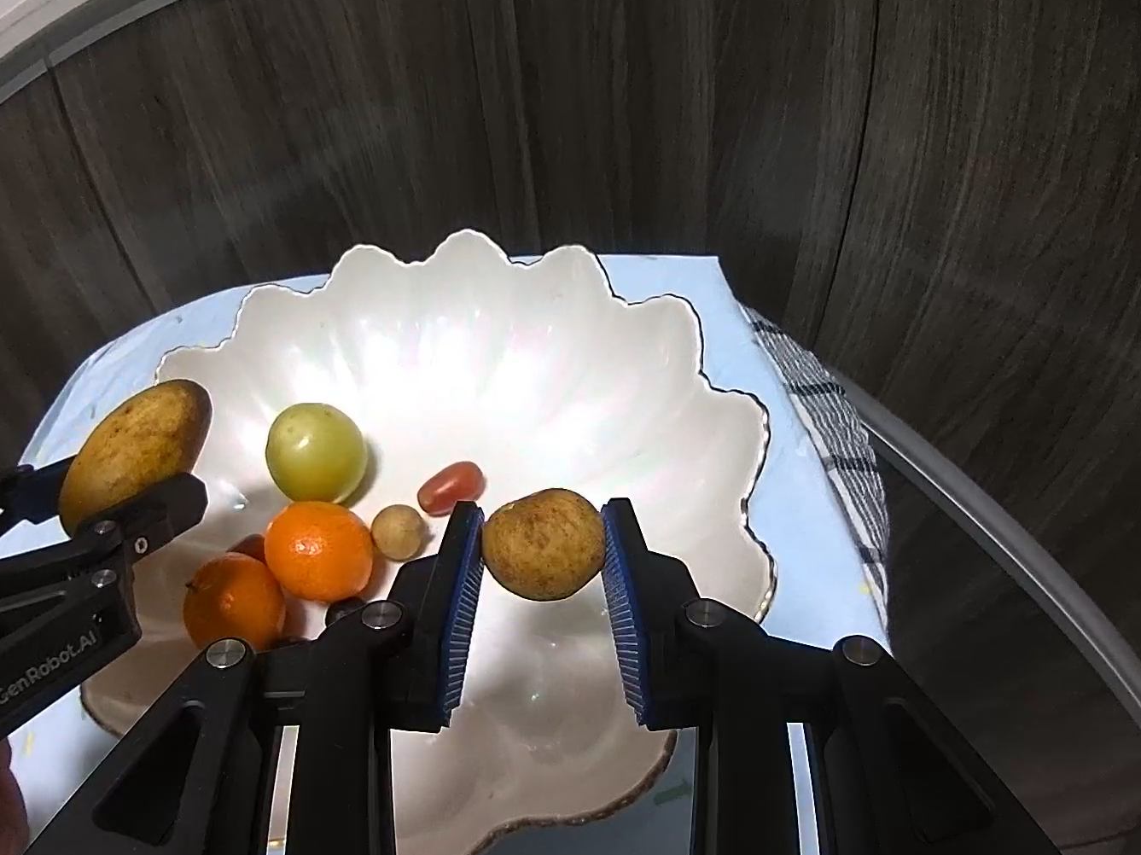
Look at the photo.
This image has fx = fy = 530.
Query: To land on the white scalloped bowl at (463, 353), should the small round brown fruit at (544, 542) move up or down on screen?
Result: up
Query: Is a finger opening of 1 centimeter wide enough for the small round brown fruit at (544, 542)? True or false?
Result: false
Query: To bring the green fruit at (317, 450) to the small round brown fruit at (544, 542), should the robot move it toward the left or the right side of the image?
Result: right
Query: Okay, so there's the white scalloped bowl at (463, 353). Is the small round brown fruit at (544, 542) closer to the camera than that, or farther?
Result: closer
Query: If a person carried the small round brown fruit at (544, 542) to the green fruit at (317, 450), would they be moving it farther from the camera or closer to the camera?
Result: farther
